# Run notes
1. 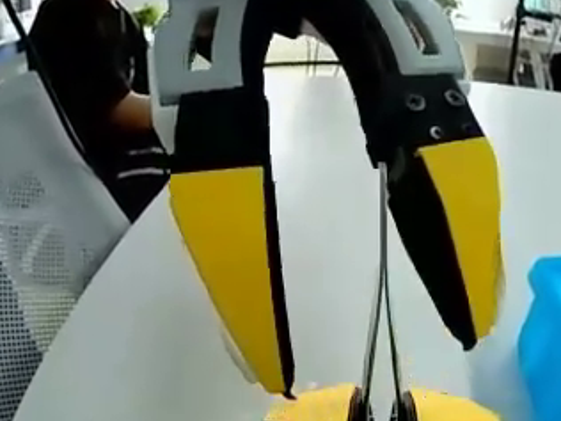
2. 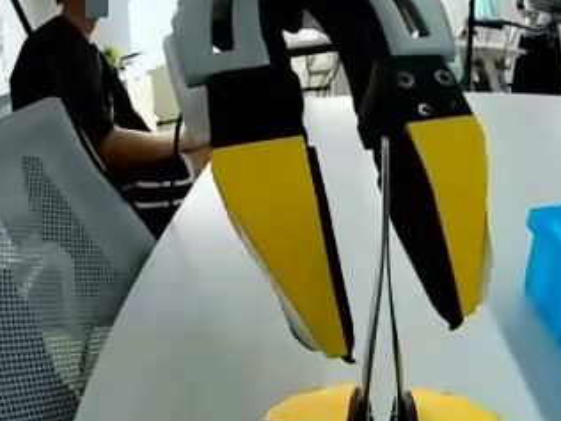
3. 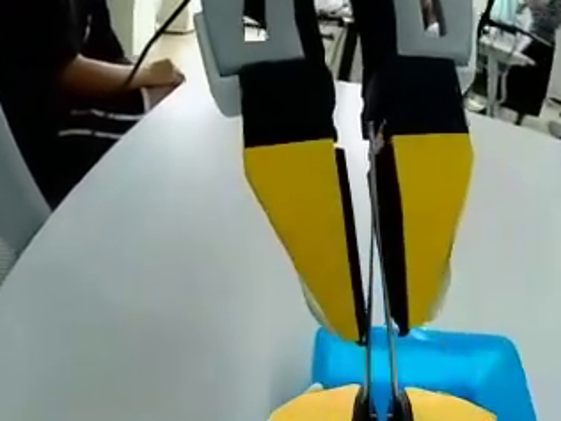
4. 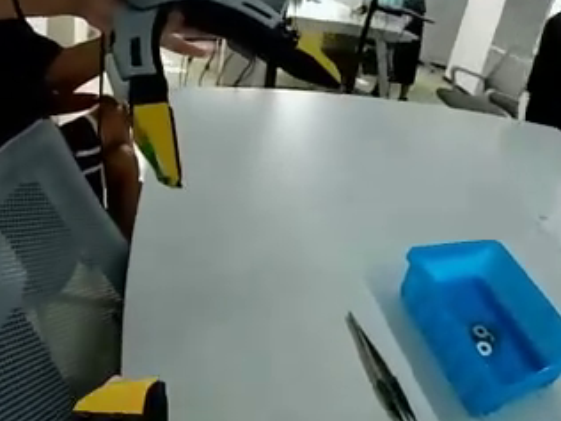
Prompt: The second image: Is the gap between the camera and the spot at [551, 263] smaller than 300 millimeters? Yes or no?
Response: yes

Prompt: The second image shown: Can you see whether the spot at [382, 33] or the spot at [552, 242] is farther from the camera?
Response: That would be the spot at [552, 242].

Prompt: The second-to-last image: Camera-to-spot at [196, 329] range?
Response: It's 247 millimeters away.

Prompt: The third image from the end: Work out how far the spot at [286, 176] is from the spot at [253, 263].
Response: I'd say 197 millimeters.

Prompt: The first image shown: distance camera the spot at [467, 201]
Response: Roughly 77 millimeters.

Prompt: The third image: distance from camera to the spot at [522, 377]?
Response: About 165 millimeters.

